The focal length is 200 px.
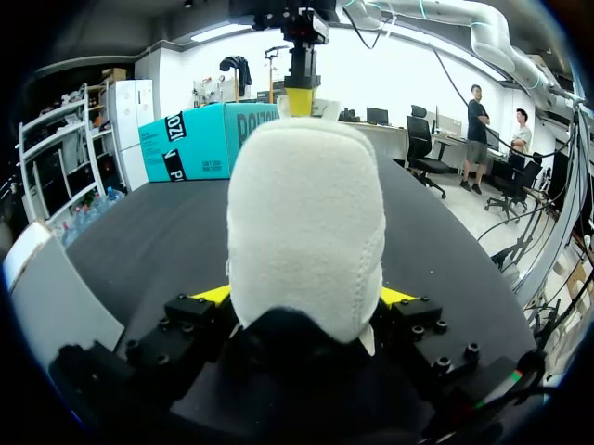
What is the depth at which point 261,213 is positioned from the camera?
0.197 ft

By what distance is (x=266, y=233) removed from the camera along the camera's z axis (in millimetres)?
60

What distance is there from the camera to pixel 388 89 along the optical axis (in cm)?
238.7

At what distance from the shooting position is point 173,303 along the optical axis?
0.06 m

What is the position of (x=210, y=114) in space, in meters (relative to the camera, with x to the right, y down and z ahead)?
(-0.176, -0.199, 0.309)

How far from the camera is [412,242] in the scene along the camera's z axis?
0.646ft

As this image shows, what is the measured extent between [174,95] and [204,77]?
642mm

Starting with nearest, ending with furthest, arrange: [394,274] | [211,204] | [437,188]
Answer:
[394,274] < [211,204] < [437,188]

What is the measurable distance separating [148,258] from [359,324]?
227 mm

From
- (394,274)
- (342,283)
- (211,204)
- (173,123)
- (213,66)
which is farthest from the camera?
(213,66)

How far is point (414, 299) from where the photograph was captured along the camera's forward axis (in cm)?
7.2

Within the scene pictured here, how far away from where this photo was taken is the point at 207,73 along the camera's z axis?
8.172 ft

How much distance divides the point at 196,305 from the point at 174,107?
12.953 ft

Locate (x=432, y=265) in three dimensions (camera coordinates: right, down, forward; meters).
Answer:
(0.133, 0.049, 0.163)

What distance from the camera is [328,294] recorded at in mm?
59

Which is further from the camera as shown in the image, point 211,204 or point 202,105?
point 202,105

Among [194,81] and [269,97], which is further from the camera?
[194,81]

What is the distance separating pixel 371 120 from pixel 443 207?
288.3 cm

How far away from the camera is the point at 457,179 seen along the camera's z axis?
275.3 centimetres

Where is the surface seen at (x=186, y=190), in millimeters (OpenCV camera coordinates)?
(-230, -55, 338)

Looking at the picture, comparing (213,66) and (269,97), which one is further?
(213,66)

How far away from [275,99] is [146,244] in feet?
9.21

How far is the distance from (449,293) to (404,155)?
11.690ft
